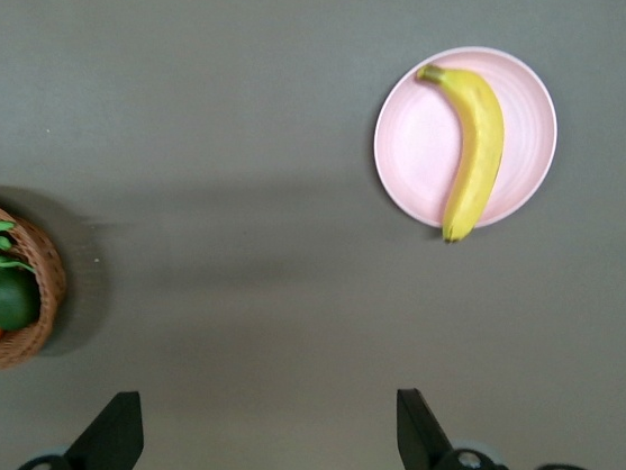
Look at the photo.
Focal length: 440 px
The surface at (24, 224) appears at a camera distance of 52.5 cm.
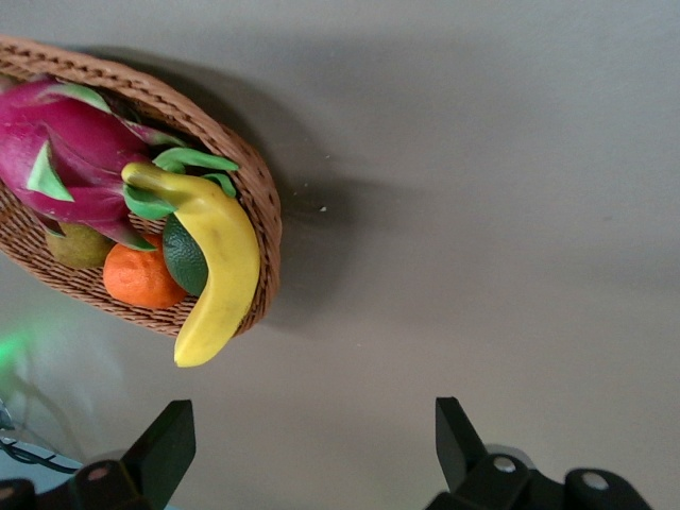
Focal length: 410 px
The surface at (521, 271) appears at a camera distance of 32.6 cm.
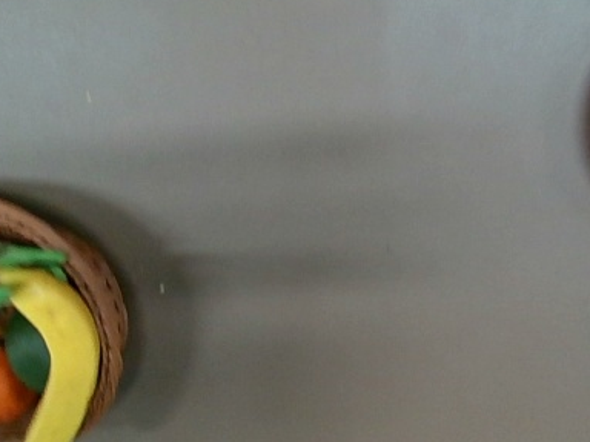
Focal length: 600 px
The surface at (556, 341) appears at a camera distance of 49.0 cm.
